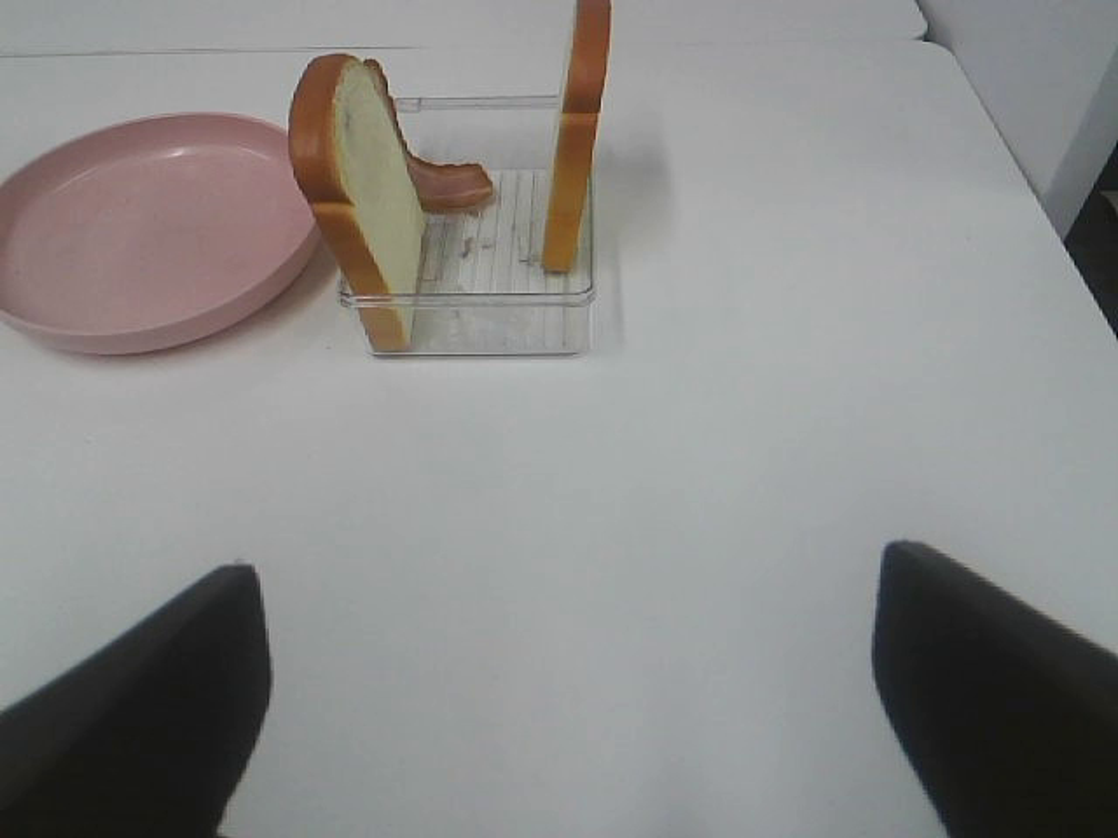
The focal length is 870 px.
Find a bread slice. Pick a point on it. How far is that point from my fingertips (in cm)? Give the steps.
Where the fingertips would meet: pixel (560, 614), depth ≈ 12.0 cm
Bread slice: pixel (343, 138), depth ≈ 39.9 cm
Ahead = object depth - fingertip depth = 39.9 - 12.0 = 27.9 cm
Right of the fingertips ≈ -9.9 cm
Down from the fingertips ≈ -14.5 cm
Distance = √(ahead² + right² + down²) = √(27.9² + (-9.9)² + (-14.5)²) = 33.0 cm
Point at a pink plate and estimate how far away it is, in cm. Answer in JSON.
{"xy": [158, 227], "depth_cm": 54.7}
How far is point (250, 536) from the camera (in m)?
0.407
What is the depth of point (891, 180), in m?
0.569
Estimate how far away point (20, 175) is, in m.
0.548
